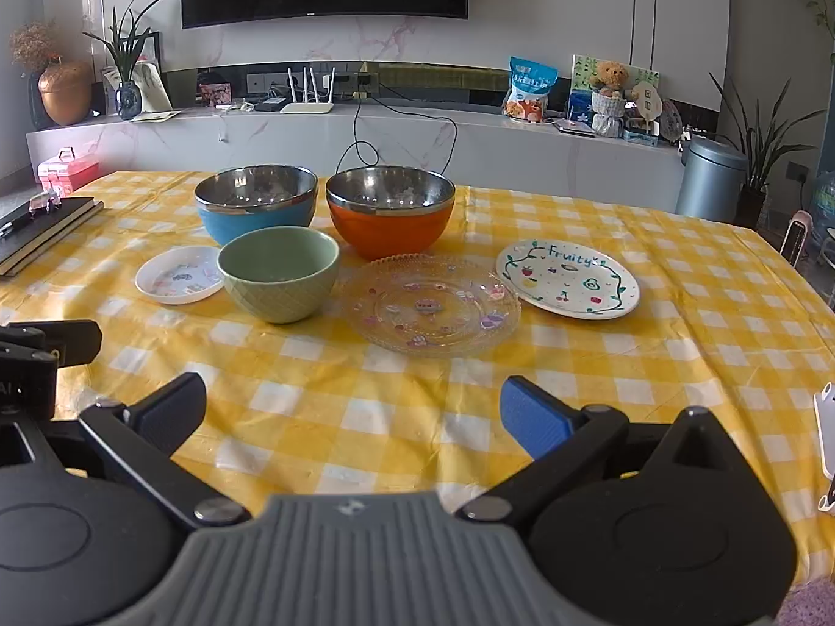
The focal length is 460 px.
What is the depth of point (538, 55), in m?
1.570
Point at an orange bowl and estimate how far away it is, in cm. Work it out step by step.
Position in the image: (387, 212)
Endpoints: (332, 219), (454, 200)
Size in the image = √((454 − 332)² + (219 − 200)²) = 123 px
Physical size ≈ 11.5 cm
Depth = focal length × physical size ÷ size in the image = 460 × 11.5 ÷ 123 = 43.0 cm
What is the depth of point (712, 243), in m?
0.499
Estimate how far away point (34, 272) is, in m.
0.443
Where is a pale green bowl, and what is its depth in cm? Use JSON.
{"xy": [258, 269], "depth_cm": 39.4}
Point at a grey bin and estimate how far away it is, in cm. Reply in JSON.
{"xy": [715, 170], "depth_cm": 116.8}
